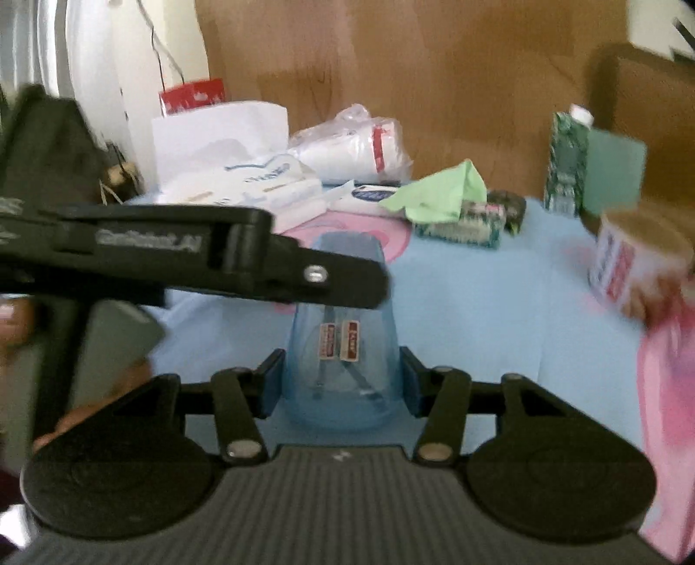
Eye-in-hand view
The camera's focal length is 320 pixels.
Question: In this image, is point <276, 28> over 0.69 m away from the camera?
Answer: no

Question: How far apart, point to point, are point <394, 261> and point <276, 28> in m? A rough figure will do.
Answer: 0.36

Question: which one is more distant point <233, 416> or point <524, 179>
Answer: point <524, 179>

